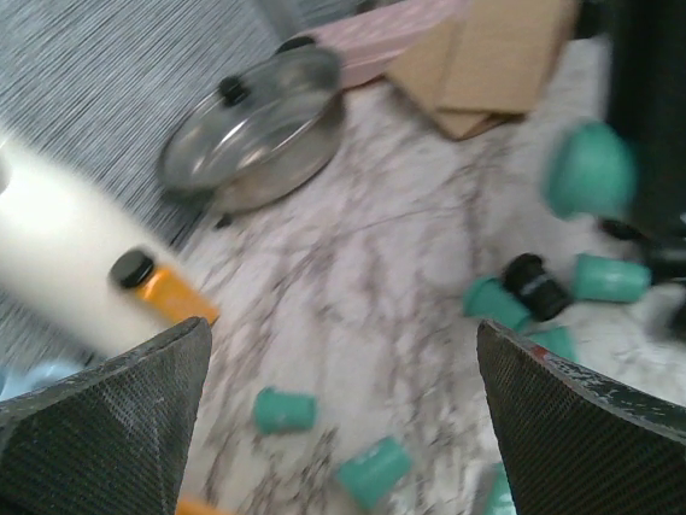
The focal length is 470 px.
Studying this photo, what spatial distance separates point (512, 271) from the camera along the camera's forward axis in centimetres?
33.6

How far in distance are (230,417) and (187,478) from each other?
5.7 cm

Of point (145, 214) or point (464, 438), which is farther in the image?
point (145, 214)

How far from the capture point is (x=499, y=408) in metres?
0.12

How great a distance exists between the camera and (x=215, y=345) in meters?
0.47

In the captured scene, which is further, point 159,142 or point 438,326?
point 159,142

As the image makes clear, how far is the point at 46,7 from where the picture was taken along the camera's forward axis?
1.795ft

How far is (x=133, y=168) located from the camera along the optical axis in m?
0.64

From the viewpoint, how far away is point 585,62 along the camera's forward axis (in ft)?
1.64

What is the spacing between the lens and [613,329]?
0.30 metres

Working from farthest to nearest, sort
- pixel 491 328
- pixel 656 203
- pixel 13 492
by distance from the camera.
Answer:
1. pixel 656 203
2. pixel 491 328
3. pixel 13 492

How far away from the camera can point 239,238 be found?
1.887 ft

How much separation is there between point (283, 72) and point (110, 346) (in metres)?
0.42

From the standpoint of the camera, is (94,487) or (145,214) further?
(145,214)

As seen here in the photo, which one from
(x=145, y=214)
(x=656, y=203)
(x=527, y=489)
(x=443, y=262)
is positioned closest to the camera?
(x=527, y=489)

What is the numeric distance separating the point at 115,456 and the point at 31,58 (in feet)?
1.98

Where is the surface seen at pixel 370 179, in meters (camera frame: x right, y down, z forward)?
(0.031, -0.088, 0.535)

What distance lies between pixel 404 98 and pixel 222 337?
0.38m

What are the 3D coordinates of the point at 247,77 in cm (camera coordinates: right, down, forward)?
(-13.1, -24.8, 65.8)

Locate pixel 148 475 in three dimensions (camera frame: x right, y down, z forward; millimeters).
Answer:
(-44, 50, 105)

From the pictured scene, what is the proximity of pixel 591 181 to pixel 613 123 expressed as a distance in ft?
0.06

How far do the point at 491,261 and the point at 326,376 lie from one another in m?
0.16

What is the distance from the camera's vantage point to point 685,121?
0.459 feet
